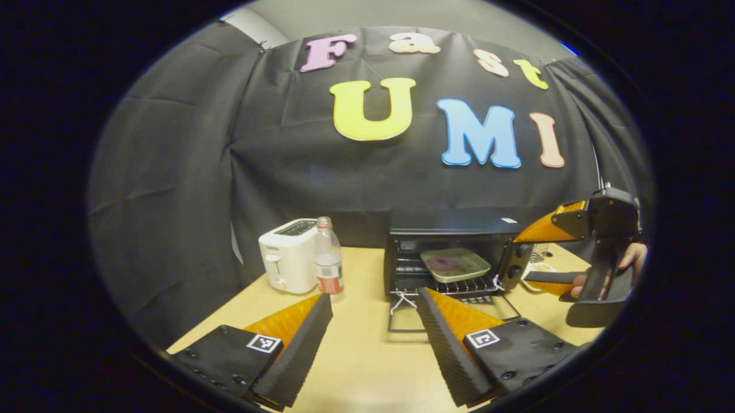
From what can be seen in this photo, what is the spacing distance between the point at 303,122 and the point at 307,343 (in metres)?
0.816

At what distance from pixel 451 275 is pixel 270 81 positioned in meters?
1.191

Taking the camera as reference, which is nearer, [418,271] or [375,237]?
[418,271]

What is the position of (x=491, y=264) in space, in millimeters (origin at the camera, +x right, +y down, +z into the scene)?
(327, 171, 403)

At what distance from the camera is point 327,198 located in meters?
0.736

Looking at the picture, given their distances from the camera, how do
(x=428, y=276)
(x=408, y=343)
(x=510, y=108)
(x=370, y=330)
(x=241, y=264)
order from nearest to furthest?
(x=408, y=343), (x=370, y=330), (x=428, y=276), (x=510, y=108), (x=241, y=264)

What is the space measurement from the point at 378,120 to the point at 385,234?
51.9cm

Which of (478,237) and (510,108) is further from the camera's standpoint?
(510,108)

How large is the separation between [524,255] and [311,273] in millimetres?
542

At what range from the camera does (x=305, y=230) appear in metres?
0.492

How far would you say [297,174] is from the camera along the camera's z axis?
2.375ft

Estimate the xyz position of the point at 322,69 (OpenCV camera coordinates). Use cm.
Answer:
(-21.6, -74.3, 66.3)

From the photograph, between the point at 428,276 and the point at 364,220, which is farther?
the point at 364,220

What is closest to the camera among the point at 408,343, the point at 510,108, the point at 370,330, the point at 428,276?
the point at 408,343

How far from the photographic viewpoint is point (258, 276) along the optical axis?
0.848 m

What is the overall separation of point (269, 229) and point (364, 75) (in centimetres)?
89.7

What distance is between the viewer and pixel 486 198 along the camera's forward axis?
0.664 meters

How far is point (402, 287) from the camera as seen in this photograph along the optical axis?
41.6 centimetres

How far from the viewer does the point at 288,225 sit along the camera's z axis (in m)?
0.541

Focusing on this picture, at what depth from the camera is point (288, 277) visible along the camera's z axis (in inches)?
16.65

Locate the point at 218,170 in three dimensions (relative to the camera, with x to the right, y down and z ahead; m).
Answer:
(-0.635, -0.176, 0.615)

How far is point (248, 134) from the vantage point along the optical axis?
70.5 cm

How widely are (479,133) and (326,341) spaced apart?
2.995 feet
